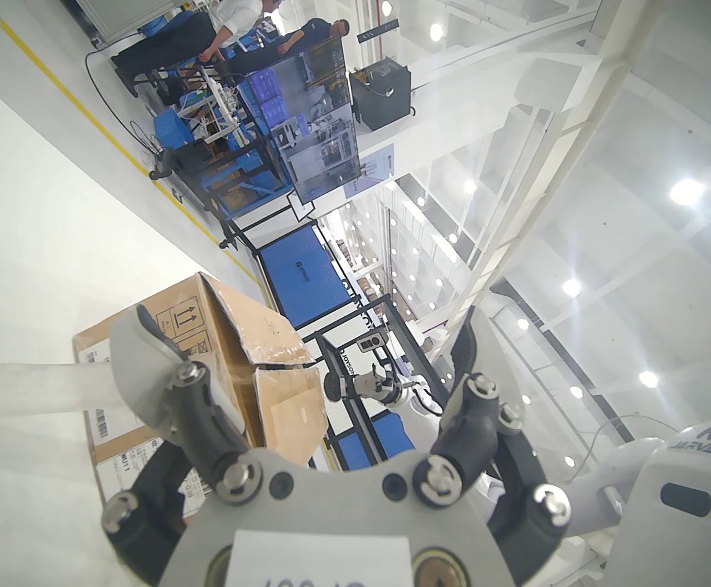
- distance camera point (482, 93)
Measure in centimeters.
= 367.8
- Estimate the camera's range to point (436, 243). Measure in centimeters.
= 792.1
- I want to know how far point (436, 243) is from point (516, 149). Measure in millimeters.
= 2953
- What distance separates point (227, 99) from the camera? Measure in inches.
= 107.1
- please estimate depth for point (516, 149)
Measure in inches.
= 246.0
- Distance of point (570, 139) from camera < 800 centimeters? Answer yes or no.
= yes
